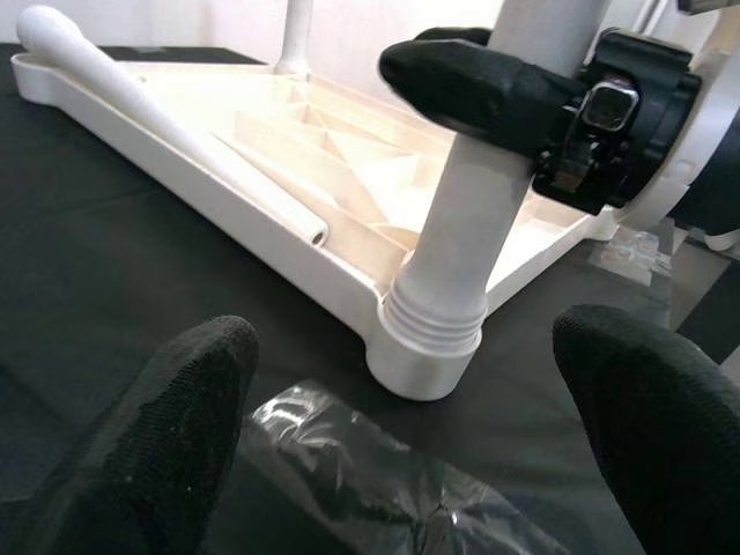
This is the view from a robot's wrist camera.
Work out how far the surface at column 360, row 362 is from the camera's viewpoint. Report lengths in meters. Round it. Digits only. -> 0.27
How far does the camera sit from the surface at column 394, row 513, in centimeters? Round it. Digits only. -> 20
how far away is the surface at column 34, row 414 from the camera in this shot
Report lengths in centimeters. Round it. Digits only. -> 20
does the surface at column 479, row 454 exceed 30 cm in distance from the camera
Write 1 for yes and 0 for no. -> 0
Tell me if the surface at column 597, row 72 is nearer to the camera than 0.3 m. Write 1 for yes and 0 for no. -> 1
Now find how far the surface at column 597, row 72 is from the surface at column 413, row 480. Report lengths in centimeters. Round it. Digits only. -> 18
